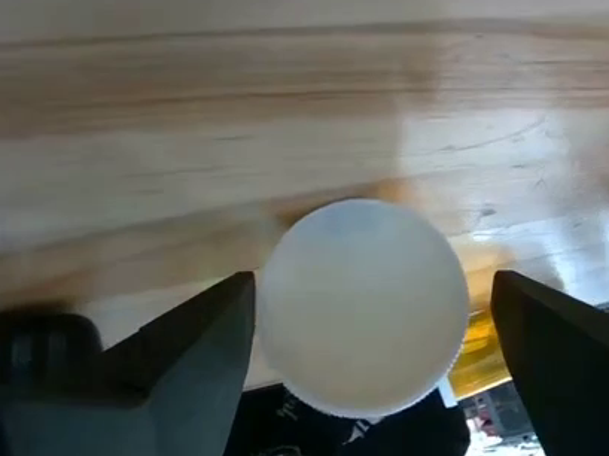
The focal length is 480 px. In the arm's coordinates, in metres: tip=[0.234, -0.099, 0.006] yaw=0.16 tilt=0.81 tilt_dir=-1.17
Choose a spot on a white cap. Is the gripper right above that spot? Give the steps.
White cap: pixel (361, 303)
Going straight down, the gripper lands at: (379, 288)
Offset right in the picture ≈ -0.005 m
Offset up in the picture ≈ 0.004 m
Picture right, in the arm's axes = (cos(yaw), sin(yaw)) = (cos(0.16), sin(0.16)) = (0.987, 0.159)
Picture up, in the arm's axes = (-sin(yaw), cos(yaw)) = (-0.159, 0.987)
Move = offset right · picture right + offset up · picture up = -0.005 · (0.987, 0.159) + 0.004 · (-0.159, 0.987) = (-0.006, 0.003) m
New position = tip + move = (0.234, -0.099) + (-0.006, 0.003) = (0.228, -0.096) m
Distance to move = √((-0.006)² + 0.003²) = 0.007 m
Lined up (within 0.02 m)? 0.007 < 0.02, so yes
